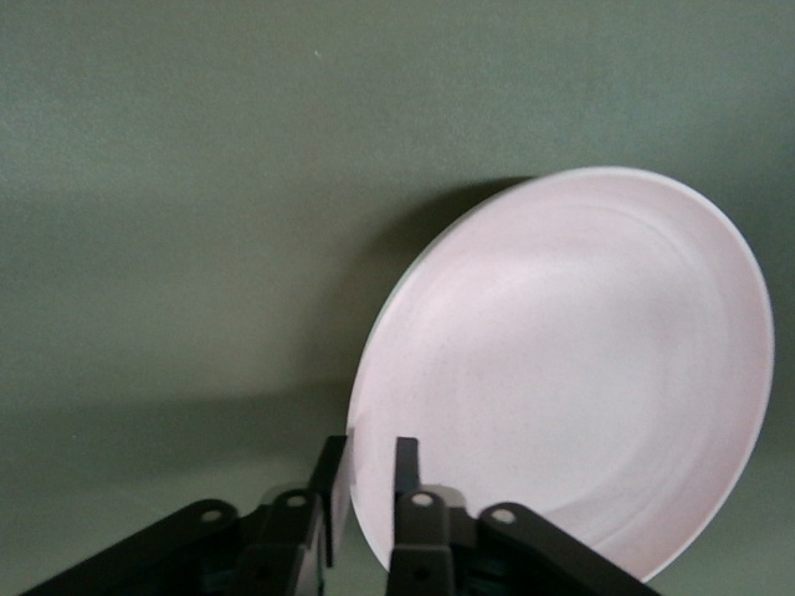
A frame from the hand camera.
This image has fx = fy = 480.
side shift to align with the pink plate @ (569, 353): 0.08 m right
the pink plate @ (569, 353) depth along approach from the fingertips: 0.05 m
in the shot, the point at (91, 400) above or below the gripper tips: above
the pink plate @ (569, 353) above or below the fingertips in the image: above
